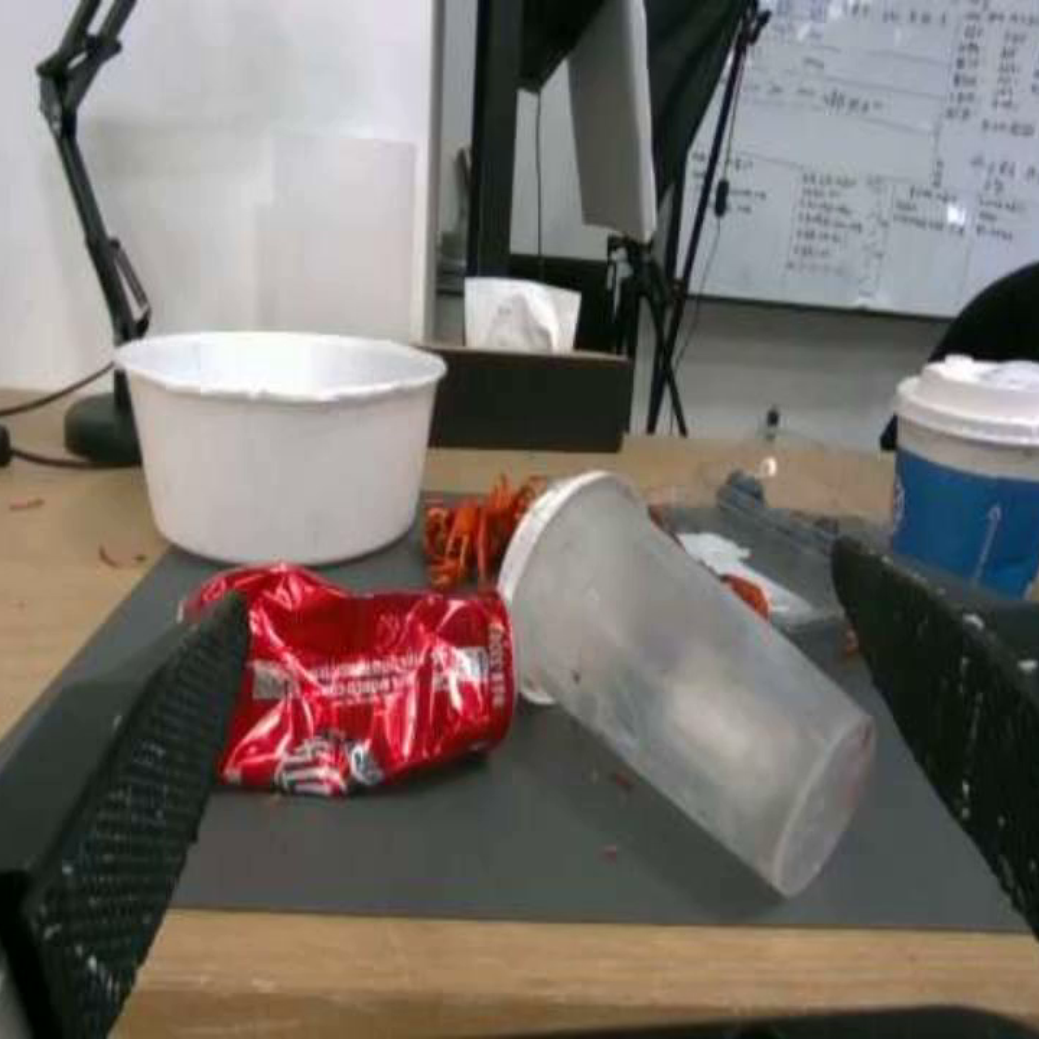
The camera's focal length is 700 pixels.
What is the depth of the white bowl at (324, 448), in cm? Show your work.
Physical span ≈ 18.1 cm
Edge pixels: (140, 445), (426, 451)
Apparent span = √((426 - 140)² + (451 - 445)²) = 286 px
Depth = focal length · physical span / apparent span = 700 · 18.1 / 286 = 44.3 cm
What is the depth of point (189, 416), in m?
0.405
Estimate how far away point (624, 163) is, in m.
1.322
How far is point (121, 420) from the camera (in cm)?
63.1
